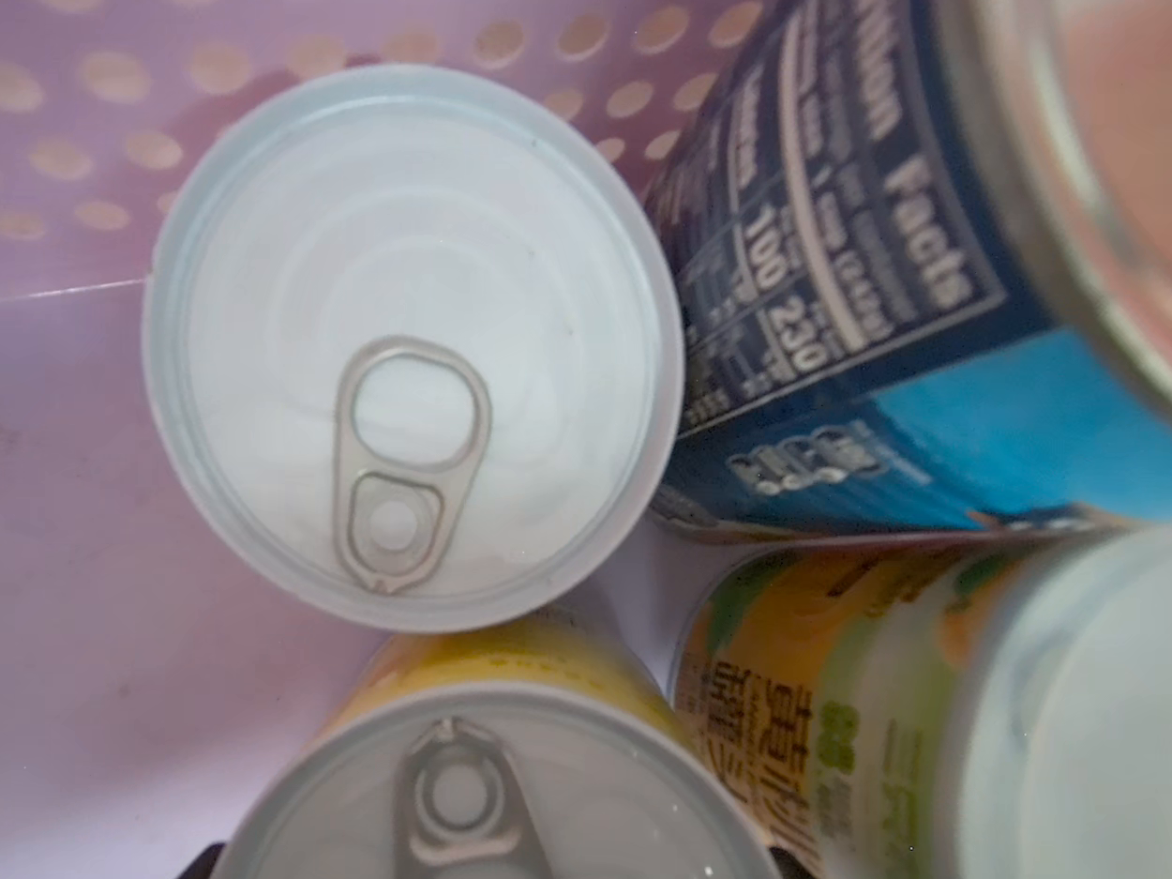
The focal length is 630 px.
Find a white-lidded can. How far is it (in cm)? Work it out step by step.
Pixel: (416, 327)
Edges: (304, 85), (522, 613)
Apparent size = sqrt((522 - 304)^2 + (613 - 85)^2) = 571 px
Actual size ≈ 7.5 cm
Depth = focal length * actual size / apparent size = 630 * 7.5 / 571 = 8.3 cm
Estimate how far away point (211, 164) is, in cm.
8.5
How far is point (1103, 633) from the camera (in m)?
0.078
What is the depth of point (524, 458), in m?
0.091
